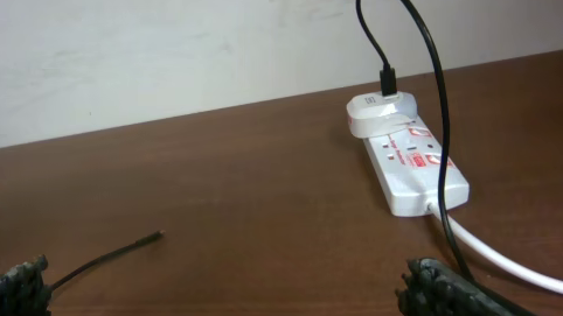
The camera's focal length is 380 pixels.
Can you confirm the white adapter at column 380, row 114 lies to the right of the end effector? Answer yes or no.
Yes.
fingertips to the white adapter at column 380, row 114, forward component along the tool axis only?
About 30.2 cm.
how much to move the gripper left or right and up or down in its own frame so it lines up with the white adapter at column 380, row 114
15.6 cm right, then 6.2 cm down.
